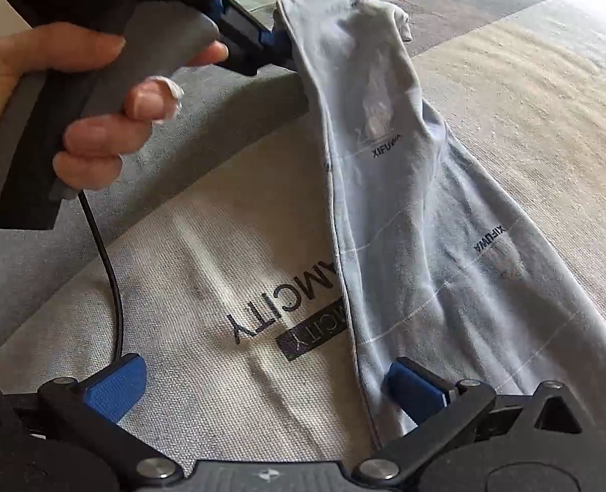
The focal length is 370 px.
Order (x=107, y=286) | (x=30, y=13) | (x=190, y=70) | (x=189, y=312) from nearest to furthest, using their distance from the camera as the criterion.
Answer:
1. (x=30, y=13)
2. (x=189, y=312)
3. (x=107, y=286)
4. (x=190, y=70)

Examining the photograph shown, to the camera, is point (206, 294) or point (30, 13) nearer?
point (30, 13)

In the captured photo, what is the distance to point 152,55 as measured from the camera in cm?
12.7

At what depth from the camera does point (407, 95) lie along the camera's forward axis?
0.181 m

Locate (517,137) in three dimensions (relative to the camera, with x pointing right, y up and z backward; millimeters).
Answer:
(128, 66, -192)

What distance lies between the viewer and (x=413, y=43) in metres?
0.262

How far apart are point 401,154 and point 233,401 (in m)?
0.137

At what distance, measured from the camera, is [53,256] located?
24.3cm

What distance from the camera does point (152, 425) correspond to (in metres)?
0.156

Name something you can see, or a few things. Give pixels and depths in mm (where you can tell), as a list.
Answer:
- light grey-blue garment [443,248]: 169 mm
- black cable [114,289]
- bed sheet [535,91]: 206 mm

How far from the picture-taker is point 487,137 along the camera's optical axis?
19.7cm

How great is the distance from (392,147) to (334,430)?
0.427ft

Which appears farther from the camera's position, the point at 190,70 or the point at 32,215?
the point at 190,70

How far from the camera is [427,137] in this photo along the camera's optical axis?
172mm

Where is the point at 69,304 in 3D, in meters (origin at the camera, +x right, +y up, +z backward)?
(-0.153, -0.037, -0.212)

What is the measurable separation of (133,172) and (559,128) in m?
0.298

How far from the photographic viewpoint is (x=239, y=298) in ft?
0.596

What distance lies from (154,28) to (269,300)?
0.133 m
